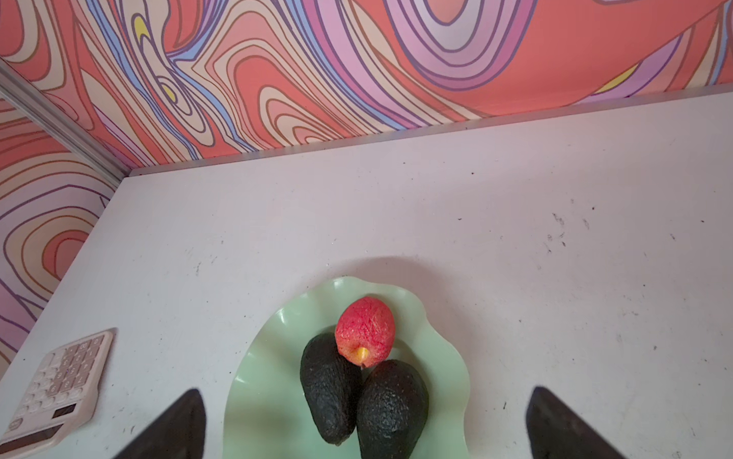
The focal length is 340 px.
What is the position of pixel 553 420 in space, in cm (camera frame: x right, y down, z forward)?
(4.4, 4.2, 8.5)

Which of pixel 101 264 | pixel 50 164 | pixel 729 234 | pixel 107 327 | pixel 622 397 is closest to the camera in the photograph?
pixel 622 397

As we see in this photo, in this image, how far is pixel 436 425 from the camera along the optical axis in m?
0.296

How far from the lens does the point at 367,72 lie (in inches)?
19.62

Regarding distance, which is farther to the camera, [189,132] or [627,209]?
[189,132]

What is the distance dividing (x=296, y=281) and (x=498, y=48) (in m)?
0.393

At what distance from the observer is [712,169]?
370 millimetres

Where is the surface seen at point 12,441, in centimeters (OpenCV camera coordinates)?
(-43.5, 24.3, 42.4)

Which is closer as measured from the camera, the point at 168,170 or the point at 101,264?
the point at 101,264

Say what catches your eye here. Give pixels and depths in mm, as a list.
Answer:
- pale green fruit bowl (262, 441): 336 mm
- red apple (365, 330): 312 mm

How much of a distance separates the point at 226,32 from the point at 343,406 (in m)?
0.482

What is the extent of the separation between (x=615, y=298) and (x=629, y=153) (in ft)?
0.581

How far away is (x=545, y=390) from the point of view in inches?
3.63

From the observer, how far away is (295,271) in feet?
1.536

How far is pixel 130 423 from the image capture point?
1.406ft

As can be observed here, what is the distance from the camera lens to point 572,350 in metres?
0.328

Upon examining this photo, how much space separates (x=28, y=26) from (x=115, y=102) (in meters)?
0.145

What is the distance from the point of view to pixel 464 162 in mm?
474
